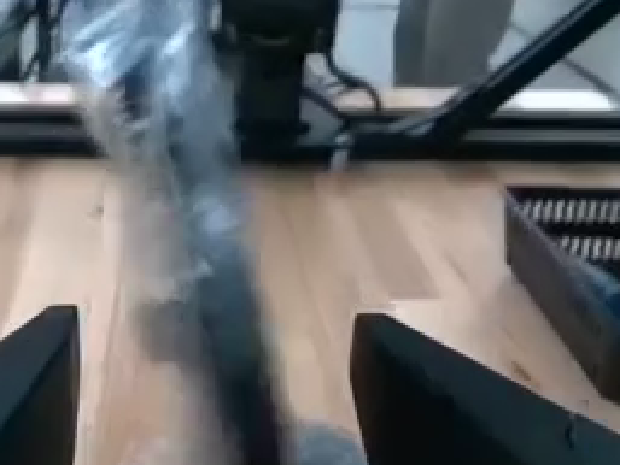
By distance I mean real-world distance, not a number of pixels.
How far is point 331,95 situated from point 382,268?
21.7 cm

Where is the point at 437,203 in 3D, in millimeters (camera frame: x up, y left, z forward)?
(22, -90, 610)

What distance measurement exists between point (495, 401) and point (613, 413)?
0.36m

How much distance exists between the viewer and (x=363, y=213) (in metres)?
0.58

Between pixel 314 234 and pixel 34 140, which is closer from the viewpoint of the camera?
pixel 314 234

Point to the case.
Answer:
(194, 266)

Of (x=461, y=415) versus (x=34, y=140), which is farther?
(x=34, y=140)

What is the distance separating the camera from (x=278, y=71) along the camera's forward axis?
2.059 ft

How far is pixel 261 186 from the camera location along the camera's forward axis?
0.61 meters

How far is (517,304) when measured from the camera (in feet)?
1.63

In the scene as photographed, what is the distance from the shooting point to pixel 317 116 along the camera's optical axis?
67.7 cm

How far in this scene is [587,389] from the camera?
42.9 cm

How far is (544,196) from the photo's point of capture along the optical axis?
51.9 centimetres

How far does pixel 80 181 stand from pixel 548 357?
1.134 ft

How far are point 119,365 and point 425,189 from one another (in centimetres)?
31.2

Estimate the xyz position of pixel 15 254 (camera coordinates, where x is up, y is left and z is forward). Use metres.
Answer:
(-0.014, 0.190, 0.482)

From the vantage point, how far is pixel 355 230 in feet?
1.84

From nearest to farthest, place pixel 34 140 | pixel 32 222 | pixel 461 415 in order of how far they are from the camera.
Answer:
pixel 461 415, pixel 32 222, pixel 34 140
